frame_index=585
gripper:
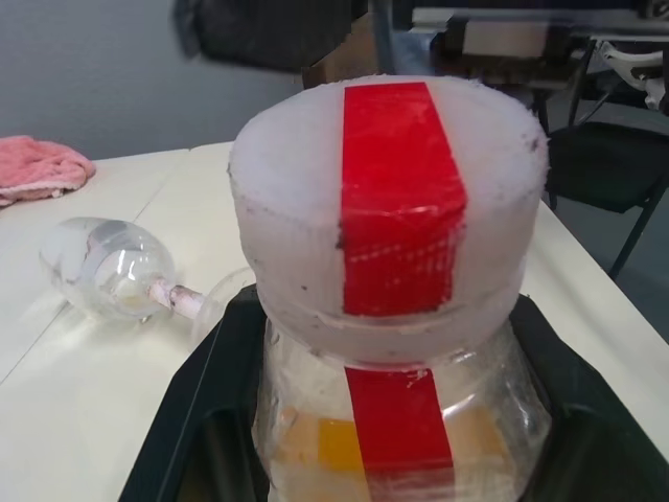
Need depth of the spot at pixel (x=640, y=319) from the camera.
About 9.6 inches.
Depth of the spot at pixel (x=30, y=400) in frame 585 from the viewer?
Depth: 9.8 inches.
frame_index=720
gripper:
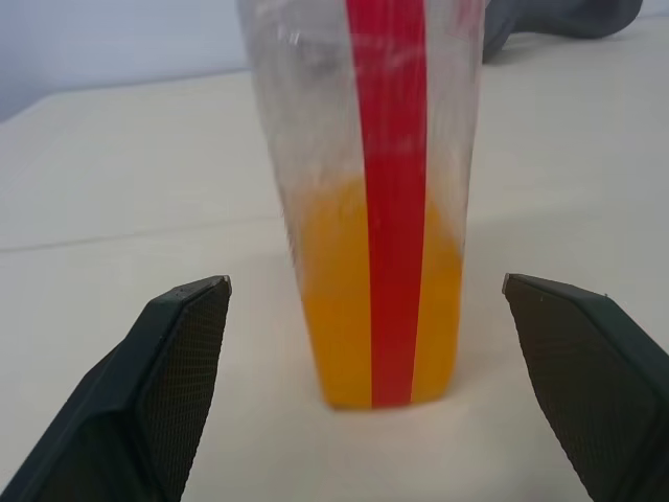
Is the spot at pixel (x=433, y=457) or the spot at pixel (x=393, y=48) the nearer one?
Closer: the spot at pixel (x=393, y=48)
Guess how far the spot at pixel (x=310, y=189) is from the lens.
The depth is 3.6 inches.
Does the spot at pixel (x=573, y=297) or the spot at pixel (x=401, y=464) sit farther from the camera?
Probably the spot at pixel (x=401, y=464).
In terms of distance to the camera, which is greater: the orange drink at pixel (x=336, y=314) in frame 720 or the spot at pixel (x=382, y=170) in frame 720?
It's the orange drink at pixel (x=336, y=314) in frame 720.
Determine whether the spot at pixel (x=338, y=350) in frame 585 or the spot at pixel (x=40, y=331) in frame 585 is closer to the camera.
Looks like the spot at pixel (x=338, y=350) in frame 585.
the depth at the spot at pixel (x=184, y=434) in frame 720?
That's 2.8 inches.
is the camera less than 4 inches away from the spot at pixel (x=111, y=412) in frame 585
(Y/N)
N
